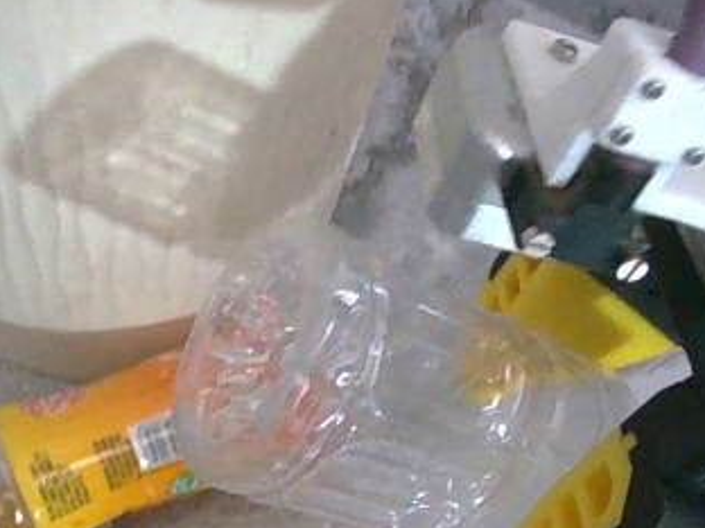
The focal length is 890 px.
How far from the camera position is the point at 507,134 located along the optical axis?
0.158 m

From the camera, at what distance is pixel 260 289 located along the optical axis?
8.09 inches

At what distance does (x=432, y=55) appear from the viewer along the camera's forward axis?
0.637 meters

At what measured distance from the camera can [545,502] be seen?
20.9 centimetres

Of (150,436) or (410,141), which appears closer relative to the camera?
(150,436)

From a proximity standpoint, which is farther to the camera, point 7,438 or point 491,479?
point 7,438

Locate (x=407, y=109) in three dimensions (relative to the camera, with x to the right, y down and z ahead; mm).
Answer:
(36, -102, 589)

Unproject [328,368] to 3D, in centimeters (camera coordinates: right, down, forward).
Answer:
(-0.5, 2.3, 19.2)

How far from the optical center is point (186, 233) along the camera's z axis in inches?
13.10

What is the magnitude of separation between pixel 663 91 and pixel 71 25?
0.170 m

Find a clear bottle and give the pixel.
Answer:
[333,405]

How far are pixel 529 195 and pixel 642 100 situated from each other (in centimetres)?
2.7

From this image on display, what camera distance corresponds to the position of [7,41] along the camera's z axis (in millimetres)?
249

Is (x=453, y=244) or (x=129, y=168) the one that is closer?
(x=129, y=168)

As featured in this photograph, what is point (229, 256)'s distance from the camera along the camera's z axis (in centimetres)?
35.8

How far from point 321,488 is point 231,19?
0.451 ft

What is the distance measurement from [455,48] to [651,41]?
4.7cm

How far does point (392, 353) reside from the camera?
19.5cm
